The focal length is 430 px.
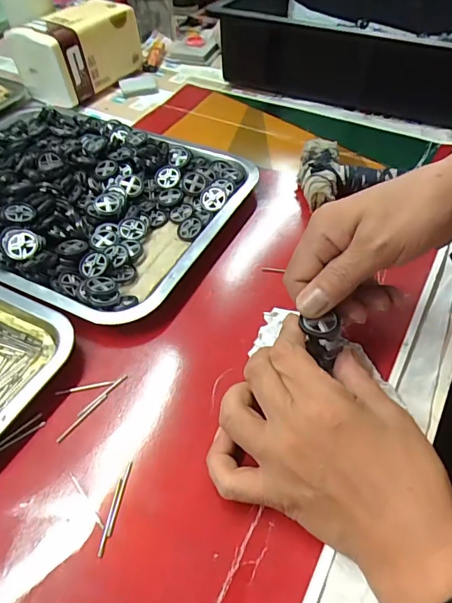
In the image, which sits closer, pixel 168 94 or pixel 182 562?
pixel 182 562

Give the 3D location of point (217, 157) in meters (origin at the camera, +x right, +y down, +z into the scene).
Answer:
(-0.009, -0.161, 0.485)

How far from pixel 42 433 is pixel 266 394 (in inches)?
6.37

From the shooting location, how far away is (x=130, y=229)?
0.423m

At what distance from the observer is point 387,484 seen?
8.58 inches

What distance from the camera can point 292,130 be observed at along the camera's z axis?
54.2 centimetres

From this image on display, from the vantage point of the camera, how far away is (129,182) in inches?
17.97

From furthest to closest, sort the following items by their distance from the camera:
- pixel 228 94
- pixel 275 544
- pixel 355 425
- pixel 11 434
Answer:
pixel 228 94 → pixel 11 434 → pixel 275 544 → pixel 355 425

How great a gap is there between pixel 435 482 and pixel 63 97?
2.030ft

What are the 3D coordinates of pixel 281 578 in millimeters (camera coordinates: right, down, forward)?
(31, 155, 238)

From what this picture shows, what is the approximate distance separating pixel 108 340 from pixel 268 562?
19.0cm

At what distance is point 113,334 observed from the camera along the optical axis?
340mm

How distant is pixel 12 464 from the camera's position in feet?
0.929

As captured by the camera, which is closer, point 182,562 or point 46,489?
point 182,562

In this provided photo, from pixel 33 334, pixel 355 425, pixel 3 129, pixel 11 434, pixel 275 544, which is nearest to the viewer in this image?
pixel 355 425

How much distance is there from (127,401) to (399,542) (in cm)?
19.3

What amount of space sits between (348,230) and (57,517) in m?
0.254

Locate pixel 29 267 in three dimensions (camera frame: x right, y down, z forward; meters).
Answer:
(-0.166, -0.028, 0.365)

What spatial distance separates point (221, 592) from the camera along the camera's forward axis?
0.767 ft

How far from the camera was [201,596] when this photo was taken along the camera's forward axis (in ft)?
0.763

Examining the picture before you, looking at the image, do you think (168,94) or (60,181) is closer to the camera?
(60,181)

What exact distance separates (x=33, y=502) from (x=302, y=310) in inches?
8.29

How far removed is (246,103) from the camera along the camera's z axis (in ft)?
1.930
